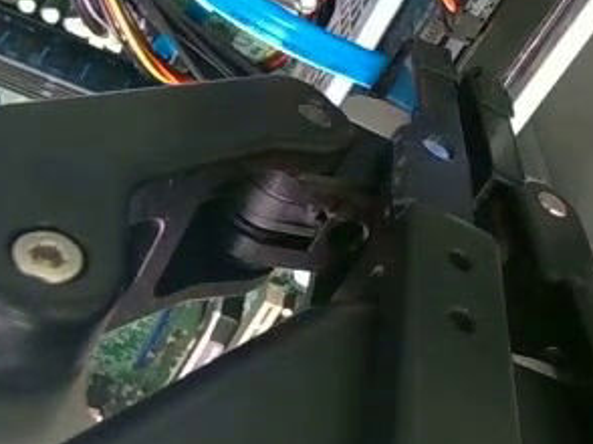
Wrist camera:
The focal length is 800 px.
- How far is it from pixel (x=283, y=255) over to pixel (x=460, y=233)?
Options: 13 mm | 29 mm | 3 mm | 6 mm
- 29 mm
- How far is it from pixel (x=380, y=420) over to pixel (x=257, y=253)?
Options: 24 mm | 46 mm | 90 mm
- 46 mm
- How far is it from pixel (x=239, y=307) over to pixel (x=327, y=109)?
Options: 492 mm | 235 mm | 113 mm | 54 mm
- 235 mm
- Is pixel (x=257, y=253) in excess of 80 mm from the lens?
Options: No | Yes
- Yes
